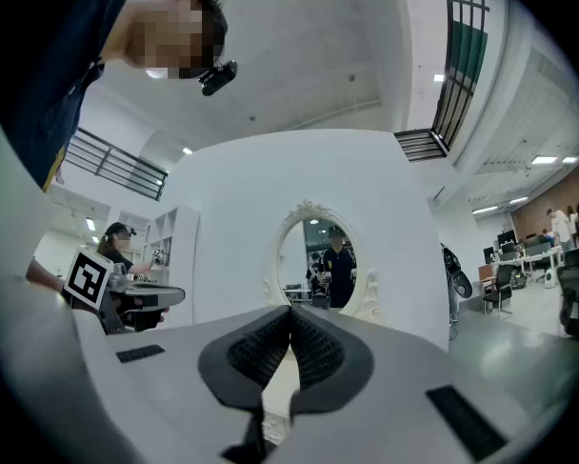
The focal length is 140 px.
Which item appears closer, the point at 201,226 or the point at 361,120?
the point at 201,226

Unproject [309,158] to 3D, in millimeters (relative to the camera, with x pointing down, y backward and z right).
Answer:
(-551, -1006, 153)

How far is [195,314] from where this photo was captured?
3.563 ft

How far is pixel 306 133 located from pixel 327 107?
4293mm

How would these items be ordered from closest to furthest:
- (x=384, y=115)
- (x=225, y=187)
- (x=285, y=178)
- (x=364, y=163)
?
(x=364, y=163) < (x=285, y=178) < (x=225, y=187) < (x=384, y=115)

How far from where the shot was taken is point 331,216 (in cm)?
77.8

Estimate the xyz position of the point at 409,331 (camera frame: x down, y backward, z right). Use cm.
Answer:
(47.6, -48.7, 57.5)

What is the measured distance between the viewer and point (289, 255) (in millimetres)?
882

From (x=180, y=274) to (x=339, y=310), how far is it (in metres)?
1.37

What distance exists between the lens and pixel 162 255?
4.018 ft

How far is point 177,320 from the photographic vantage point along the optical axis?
1.01 meters

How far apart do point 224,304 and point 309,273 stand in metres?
0.71

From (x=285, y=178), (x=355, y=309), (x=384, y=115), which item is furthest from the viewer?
(x=384, y=115)

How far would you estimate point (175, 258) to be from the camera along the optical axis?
113.7 centimetres

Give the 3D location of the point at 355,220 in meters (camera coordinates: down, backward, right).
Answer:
(-0.063, -0.748, 0.363)

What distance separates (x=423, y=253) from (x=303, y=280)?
664 millimetres

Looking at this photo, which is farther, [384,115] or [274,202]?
[384,115]

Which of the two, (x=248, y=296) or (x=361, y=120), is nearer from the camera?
(x=248, y=296)

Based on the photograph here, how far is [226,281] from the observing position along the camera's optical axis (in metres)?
1.02

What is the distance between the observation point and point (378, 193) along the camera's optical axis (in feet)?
2.41

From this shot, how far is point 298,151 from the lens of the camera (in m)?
1.07

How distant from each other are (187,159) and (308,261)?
9.203 feet

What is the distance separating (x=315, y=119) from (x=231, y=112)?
276.2cm
